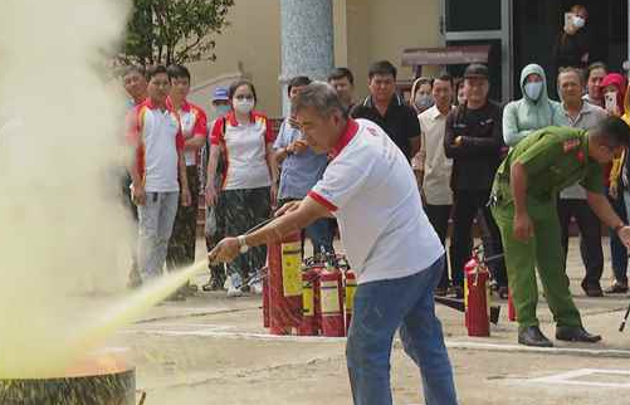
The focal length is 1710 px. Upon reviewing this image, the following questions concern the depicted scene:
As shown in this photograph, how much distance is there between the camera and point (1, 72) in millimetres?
10029

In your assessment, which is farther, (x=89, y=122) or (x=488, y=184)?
(x=488, y=184)

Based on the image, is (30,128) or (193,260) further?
(193,260)

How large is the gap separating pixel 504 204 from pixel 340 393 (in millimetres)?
2267

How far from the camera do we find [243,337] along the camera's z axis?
12.8 metres

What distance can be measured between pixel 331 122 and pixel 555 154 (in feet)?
11.1

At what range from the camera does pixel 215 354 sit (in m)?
12.0

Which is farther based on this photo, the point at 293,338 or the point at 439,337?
the point at 293,338

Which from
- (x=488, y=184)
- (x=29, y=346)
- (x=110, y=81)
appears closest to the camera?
(x=29, y=346)

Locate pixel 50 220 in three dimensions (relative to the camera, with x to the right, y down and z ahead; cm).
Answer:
(-161, 11, 1039)

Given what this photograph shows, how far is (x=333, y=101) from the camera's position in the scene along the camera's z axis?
27.3 feet

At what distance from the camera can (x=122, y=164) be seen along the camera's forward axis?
15.8m

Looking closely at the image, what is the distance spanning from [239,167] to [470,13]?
1014cm

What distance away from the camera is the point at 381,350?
8.20 m

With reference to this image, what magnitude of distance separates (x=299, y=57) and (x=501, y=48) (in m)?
5.39

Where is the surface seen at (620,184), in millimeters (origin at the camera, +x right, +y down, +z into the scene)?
(2753, -164, 15400)

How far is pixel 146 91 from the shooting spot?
51.9 ft

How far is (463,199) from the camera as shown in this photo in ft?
48.4

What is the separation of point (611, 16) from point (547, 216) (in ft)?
44.3

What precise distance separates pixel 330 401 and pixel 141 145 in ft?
19.5

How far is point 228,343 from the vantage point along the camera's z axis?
12475mm

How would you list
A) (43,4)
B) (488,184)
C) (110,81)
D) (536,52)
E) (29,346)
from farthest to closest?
(536,52) → (488,184) → (110,81) → (43,4) → (29,346)

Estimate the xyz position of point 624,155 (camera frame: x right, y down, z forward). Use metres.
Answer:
(2.63, -0.40, 14.52)
